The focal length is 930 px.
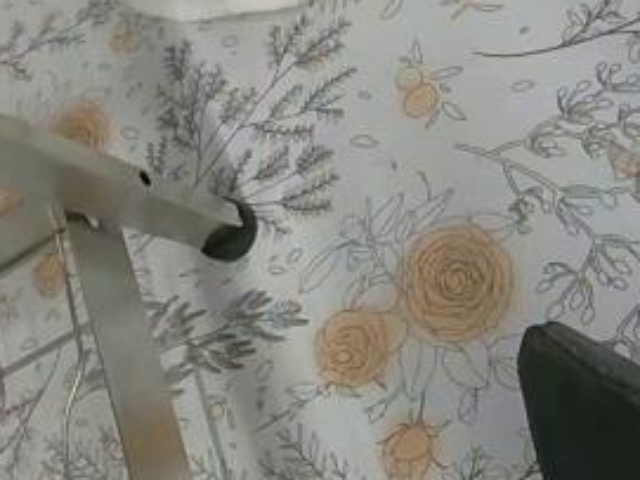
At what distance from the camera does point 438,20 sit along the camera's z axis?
32.7 centimetres

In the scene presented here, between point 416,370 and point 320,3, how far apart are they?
0.144 metres

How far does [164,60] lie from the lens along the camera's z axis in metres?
0.382

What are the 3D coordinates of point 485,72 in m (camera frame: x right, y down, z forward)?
(0.055, -0.057, 0.315)

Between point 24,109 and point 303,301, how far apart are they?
0.573 feet

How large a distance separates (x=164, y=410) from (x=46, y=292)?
130 millimetres

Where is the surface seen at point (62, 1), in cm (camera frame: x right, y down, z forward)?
(-11.8, -11.0, 41.7)

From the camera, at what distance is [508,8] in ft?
1.036

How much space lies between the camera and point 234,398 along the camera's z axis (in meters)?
0.332

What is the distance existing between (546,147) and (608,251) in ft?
0.129

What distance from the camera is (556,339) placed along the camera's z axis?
0.459 ft

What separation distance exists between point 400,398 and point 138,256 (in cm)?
12.5

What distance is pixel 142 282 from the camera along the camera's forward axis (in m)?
0.362

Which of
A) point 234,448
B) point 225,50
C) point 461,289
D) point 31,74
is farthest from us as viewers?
point 31,74

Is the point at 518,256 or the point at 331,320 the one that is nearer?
the point at 518,256

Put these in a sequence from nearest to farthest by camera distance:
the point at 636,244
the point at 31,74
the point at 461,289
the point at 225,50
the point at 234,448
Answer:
the point at 636,244 < the point at 461,289 < the point at 234,448 < the point at 225,50 < the point at 31,74

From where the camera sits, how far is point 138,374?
0.276 meters

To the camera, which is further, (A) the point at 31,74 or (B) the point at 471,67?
(A) the point at 31,74

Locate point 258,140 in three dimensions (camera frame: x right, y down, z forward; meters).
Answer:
(-0.024, -0.038, 0.351)

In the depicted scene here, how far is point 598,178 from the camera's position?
0.954ft

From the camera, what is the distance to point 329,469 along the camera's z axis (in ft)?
1.017

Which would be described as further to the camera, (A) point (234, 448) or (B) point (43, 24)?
(B) point (43, 24)

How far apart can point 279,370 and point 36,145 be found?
4.87 inches
